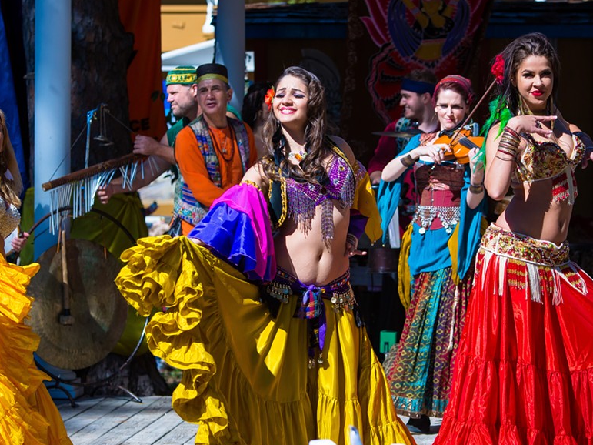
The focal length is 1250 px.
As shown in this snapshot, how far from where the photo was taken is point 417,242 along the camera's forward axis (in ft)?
22.6

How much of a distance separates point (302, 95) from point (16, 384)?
175 cm

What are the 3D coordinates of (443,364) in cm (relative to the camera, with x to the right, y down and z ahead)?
(79, 76, 673)

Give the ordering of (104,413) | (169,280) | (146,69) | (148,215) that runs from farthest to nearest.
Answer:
(148,215), (146,69), (104,413), (169,280)

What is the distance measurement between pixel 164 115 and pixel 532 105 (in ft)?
15.9

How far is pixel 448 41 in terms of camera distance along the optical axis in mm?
9833

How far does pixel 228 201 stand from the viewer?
16.7 ft

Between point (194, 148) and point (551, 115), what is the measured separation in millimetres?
2596

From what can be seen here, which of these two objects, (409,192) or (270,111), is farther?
(409,192)

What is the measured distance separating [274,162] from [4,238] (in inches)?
55.9

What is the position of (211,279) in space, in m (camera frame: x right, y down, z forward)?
(-0.34, 0.23, 5.03)

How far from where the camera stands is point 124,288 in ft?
16.0

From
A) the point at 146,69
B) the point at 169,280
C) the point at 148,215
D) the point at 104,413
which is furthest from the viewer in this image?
the point at 148,215

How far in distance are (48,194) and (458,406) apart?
10.8 ft

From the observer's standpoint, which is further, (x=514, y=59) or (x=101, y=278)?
(x=101, y=278)

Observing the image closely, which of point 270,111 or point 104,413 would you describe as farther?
point 104,413

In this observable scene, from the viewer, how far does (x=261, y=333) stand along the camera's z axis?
16.8 feet

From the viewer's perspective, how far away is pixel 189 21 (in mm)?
18571

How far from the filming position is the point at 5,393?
531 centimetres

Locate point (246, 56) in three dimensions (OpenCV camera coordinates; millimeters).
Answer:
(-448, -1486, 11248)

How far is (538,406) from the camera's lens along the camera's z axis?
5.14 m

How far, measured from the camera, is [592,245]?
9.14 m

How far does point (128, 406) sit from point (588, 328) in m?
3.73
